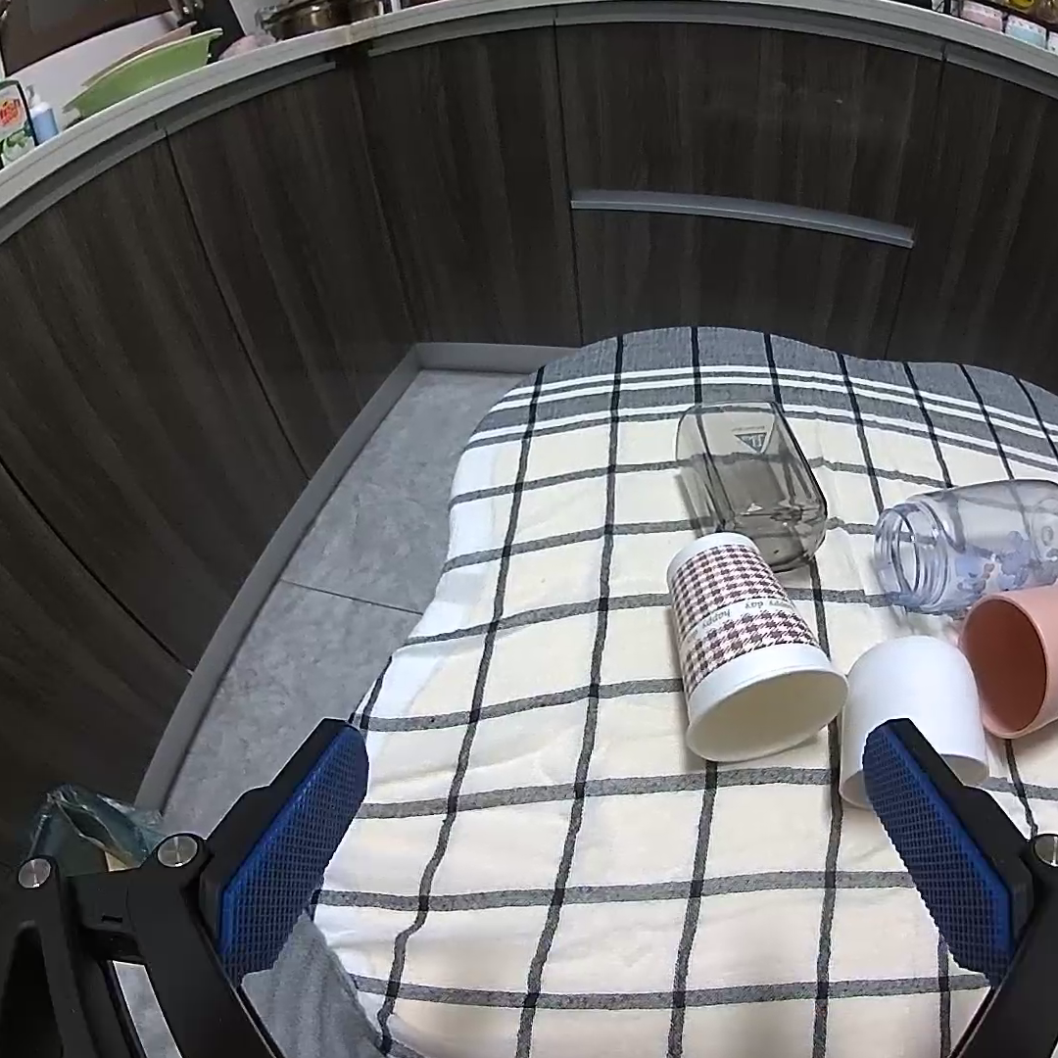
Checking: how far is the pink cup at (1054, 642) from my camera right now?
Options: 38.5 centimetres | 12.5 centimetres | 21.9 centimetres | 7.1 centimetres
21.9 centimetres
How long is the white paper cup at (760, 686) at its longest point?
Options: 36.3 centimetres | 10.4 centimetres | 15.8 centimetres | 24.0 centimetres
10.4 centimetres
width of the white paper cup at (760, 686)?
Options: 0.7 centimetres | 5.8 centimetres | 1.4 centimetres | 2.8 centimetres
5.8 centimetres
